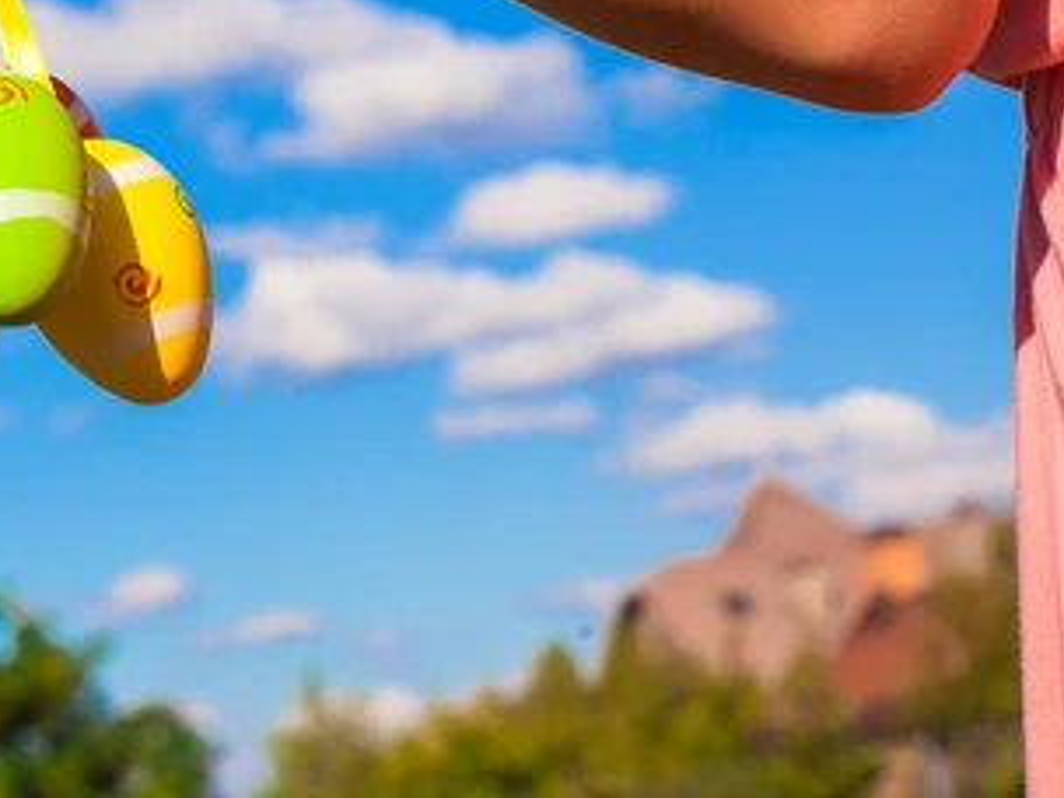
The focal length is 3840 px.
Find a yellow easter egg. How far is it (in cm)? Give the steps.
Pixel: (134, 281)
Endpoints: (134, 148), (141, 404)
Size in pixels = sqrt((141 - 134)^2 + (404 - 148)^2) = 256 px
Actual size: about 6.3 cm
Depth = focal length * actual size / size in pixels = 3840 * 6.3 / 256 = 94.5 cm
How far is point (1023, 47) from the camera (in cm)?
83.3
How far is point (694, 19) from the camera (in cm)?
81.7
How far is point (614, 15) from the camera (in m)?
0.829
